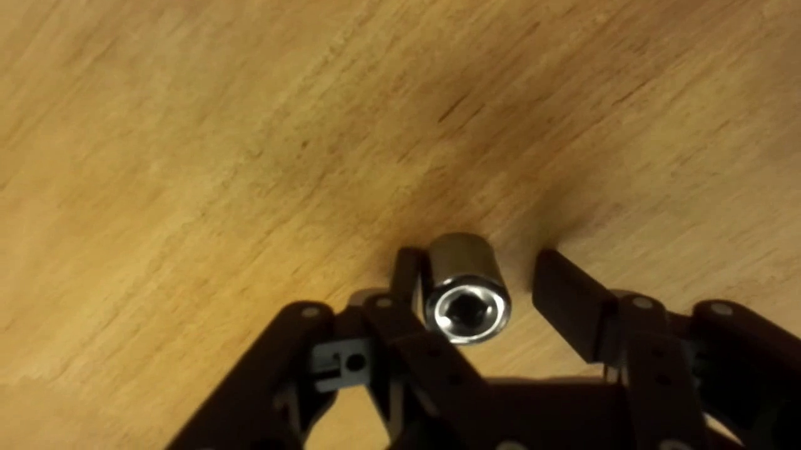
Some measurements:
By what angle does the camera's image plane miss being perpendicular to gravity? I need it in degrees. 26 degrees
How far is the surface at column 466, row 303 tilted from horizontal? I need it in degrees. 1 degree
